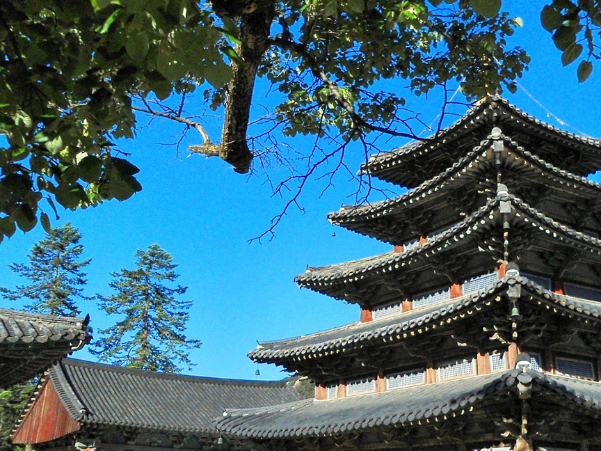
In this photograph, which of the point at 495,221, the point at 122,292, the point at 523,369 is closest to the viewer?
the point at 523,369

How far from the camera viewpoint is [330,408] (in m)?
18.5

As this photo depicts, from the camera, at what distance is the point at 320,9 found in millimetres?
7034

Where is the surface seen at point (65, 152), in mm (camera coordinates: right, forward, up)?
(-1923, 5478, 589)

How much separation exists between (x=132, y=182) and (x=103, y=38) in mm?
774

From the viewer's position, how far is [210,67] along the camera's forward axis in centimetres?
279

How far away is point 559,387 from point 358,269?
7.53 m

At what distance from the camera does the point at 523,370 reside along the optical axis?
12.9m

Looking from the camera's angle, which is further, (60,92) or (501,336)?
(501,336)

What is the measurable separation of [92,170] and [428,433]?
13.6m

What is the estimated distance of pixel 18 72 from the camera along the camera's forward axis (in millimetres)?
3984

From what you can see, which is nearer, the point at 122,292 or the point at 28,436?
the point at 28,436

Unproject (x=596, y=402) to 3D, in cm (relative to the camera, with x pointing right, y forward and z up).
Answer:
(606, 1331, -363)

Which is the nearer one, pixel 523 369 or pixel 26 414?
pixel 523 369

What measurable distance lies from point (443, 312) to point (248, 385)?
24056mm

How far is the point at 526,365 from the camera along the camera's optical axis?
519 inches

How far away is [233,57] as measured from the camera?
3192 mm

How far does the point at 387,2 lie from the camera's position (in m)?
6.89

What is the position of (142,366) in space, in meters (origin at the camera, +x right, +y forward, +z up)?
(-13.35, 55.41, -11.94)

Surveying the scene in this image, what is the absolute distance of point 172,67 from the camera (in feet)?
9.46

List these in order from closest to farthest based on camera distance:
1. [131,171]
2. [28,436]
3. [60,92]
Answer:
1. [131,171]
2. [60,92]
3. [28,436]

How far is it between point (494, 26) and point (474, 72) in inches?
23.5

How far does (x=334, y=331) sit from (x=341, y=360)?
1267mm
